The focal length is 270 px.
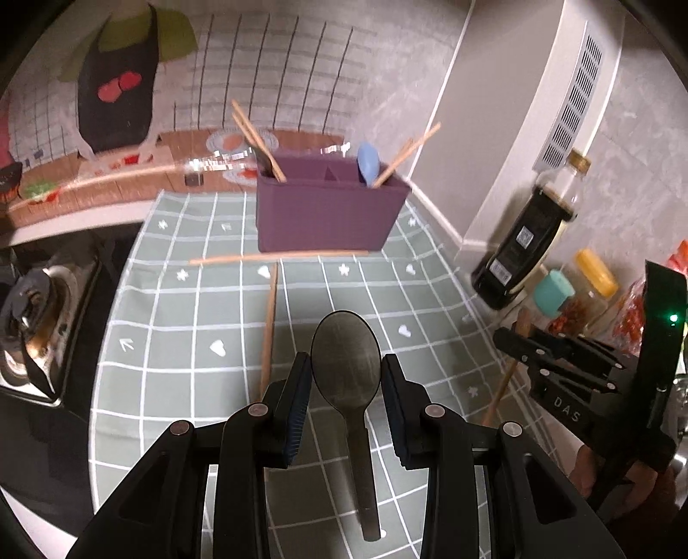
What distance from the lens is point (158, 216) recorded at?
1.006 feet

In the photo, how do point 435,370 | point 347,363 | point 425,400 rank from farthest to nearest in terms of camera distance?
point 435,370
point 347,363
point 425,400

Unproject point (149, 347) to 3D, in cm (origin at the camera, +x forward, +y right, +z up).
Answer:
(19.9, -18.7, -5.4)

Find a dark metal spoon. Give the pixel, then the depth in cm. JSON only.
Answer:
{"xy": [346, 348], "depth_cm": 13.3}

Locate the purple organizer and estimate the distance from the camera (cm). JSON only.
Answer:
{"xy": [327, 215], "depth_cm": 30.2}

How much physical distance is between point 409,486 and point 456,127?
476 mm

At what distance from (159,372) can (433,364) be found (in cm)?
27.6

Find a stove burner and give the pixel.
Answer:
(39,327)

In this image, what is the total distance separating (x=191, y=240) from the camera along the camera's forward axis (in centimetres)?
30.6

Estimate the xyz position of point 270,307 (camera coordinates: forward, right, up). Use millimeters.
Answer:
(270, -79, -17)

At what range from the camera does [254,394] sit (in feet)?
0.674

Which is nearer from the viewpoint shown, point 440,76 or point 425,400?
point 425,400

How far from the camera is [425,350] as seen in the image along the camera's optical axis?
0.281 meters

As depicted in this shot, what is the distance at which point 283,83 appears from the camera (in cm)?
29.3

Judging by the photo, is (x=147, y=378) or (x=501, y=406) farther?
(x=501, y=406)

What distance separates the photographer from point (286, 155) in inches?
11.73

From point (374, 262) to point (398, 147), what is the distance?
240 mm

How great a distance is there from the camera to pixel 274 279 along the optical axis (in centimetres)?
29.5

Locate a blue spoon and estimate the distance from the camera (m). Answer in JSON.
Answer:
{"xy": [369, 166], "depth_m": 0.332}

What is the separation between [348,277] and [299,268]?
0.199ft

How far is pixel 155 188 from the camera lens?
1.097 ft

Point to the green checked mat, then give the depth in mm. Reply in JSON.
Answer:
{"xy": [181, 344], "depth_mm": 214}
